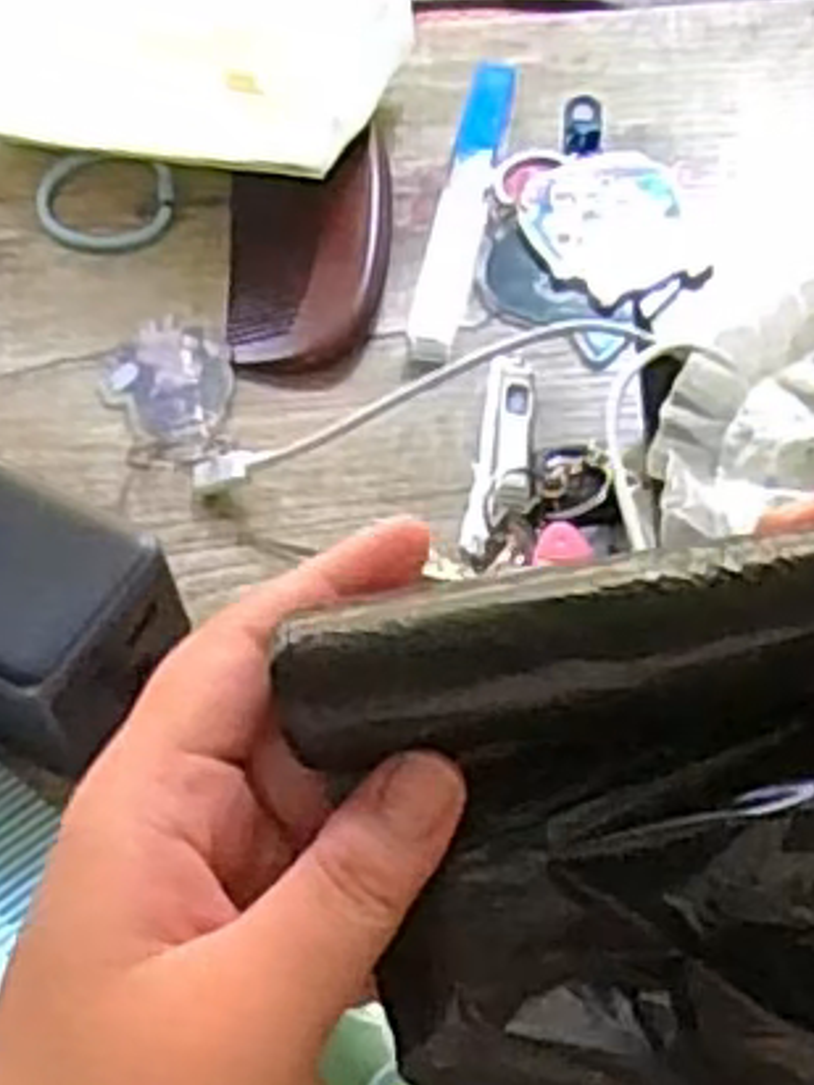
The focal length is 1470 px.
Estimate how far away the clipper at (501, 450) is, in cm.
42.0
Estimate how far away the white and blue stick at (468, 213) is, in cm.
48.2
